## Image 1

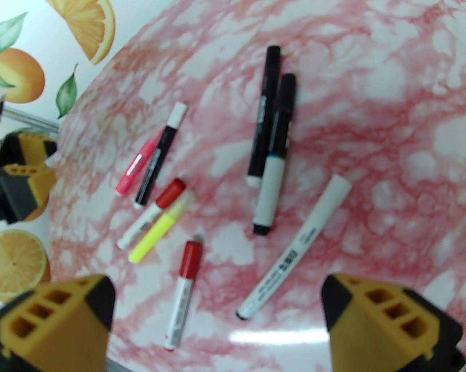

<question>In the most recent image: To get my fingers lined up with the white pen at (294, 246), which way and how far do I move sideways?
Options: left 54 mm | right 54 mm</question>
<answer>right 54 mm</answer>
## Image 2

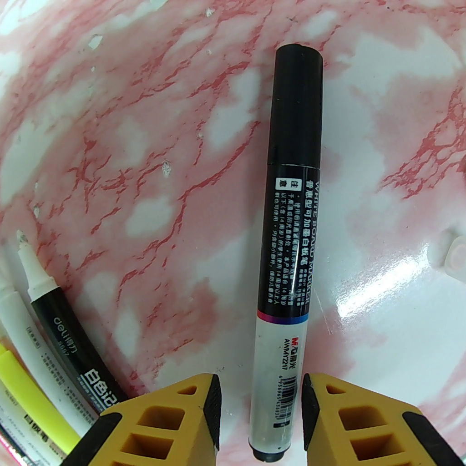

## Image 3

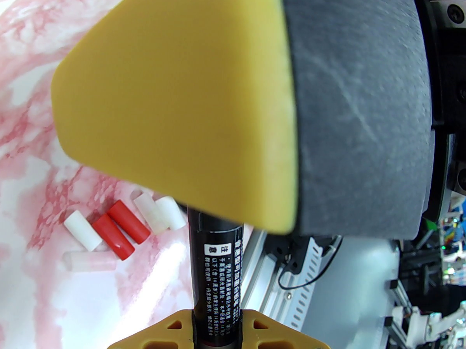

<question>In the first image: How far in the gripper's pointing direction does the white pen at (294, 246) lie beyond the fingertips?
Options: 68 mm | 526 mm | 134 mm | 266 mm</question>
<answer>68 mm</answer>
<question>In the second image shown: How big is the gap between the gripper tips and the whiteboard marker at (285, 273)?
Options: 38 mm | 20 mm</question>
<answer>38 mm</answer>
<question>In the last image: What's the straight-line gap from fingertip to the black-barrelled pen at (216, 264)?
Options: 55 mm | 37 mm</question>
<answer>37 mm</answer>
